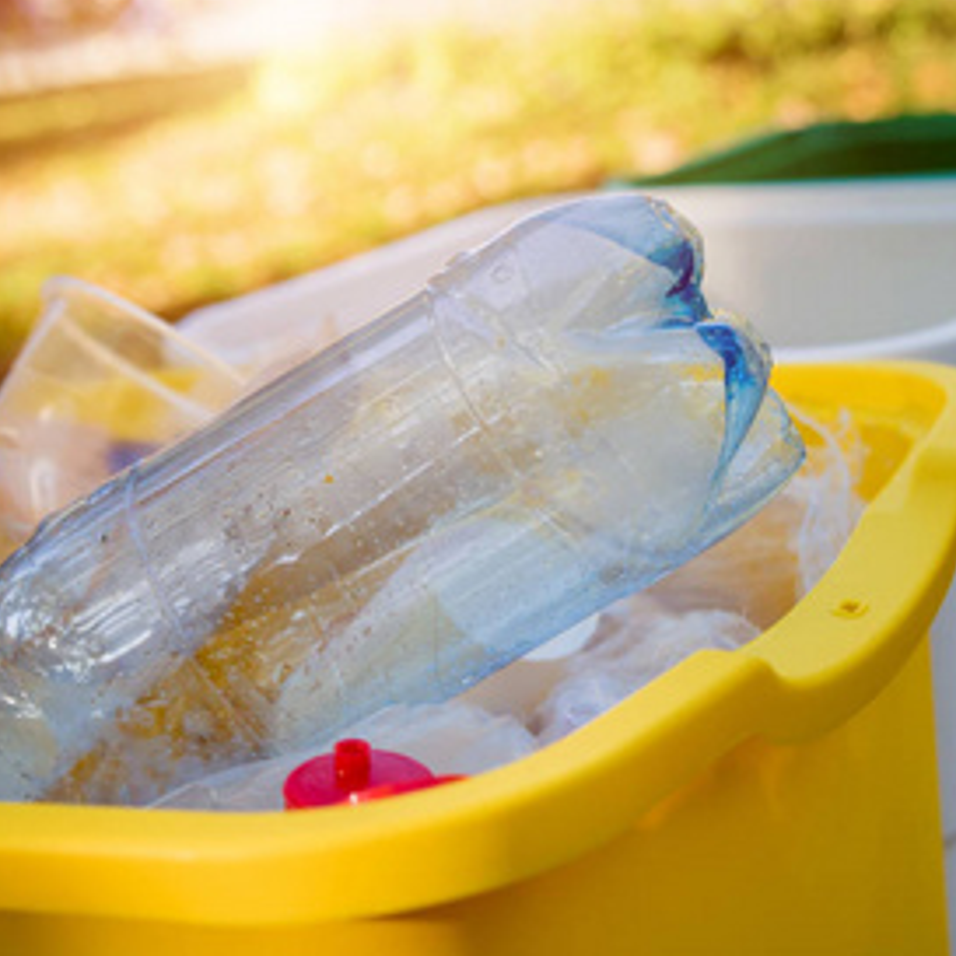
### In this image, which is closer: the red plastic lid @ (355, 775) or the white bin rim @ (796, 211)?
red plastic lid

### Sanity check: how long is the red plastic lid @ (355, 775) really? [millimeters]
48

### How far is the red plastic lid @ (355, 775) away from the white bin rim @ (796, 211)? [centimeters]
58.6

